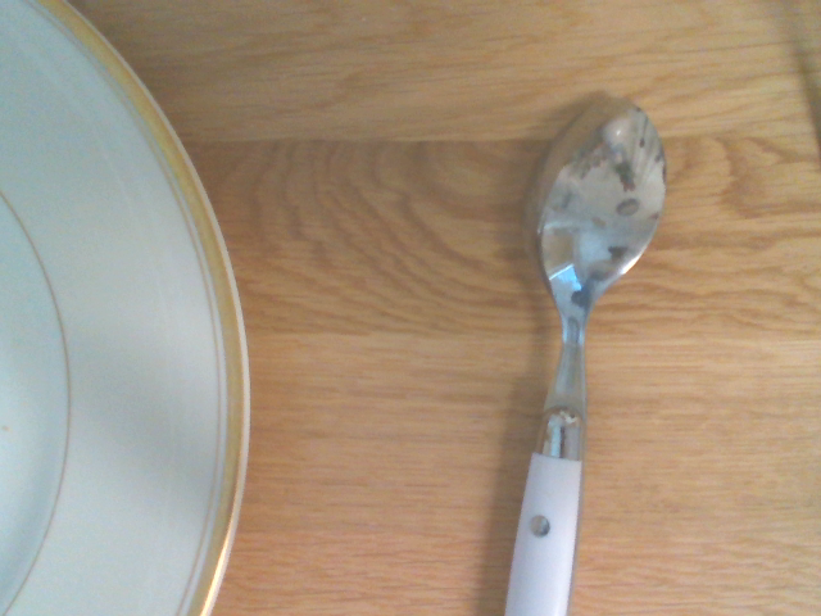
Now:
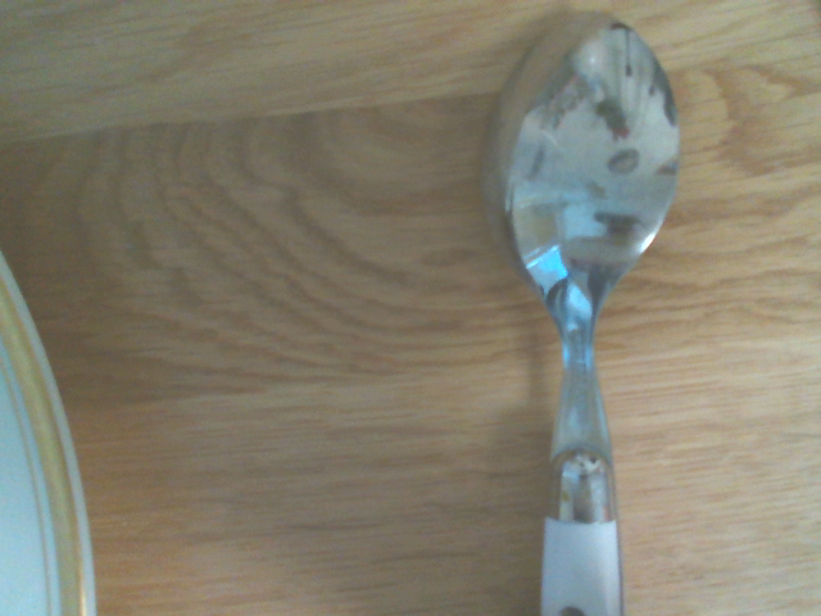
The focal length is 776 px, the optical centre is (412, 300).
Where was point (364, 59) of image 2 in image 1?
[467, 107]
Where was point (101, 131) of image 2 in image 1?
[278, 140]
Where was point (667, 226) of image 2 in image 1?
[675, 249]
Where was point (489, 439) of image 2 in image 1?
[527, 389]
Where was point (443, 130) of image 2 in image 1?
[518, 162]
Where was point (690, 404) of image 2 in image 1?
[681, 381]
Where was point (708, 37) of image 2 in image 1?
[721, 114]
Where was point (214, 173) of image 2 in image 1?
[352, 177]
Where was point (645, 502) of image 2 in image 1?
[639, 449]
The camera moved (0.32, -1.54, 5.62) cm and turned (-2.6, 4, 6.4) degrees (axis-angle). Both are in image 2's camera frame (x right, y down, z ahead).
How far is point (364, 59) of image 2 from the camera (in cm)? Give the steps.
Match in image 1: (467, 107)
Lens distortion: small
Without the rotation = (467, 107) rotated by (2.6, -4, -6.4) degrees = (389, 68)
Parallax in x = 389 − 364 = 25 px
Pixels from centre = 389 − 412 = -23 px
Depth = (focal length × move right − pixels from centre × move ahead) ÷ parallax = (776 × 0.32 − (-23) × 5.62) ÷ 25 = (248.32 − (-129.26)) ÷ 25 = 377.58 ÷ 25 = 15.1 cm
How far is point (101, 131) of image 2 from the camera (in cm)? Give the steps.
Match in image 1: (278, 140)
Lens distortion: small
Without the rotation = (278, 140) rotated by (2.6, -4, -6.4) degrees = (200, 120)
Parallax in x = 200 − 101 = 99 px
Pixels from centre = 200 − 412 = -212 px
Depth = (focal length × move right − pixels from centre × move ahead) ÷ parallax = (776 × 0.32 − (-212) × 5.62) ÷ 99 = (248.32 − (-1191.44)) ÷ 99 = 1439.76 ÷ 99 = 14.5 cm
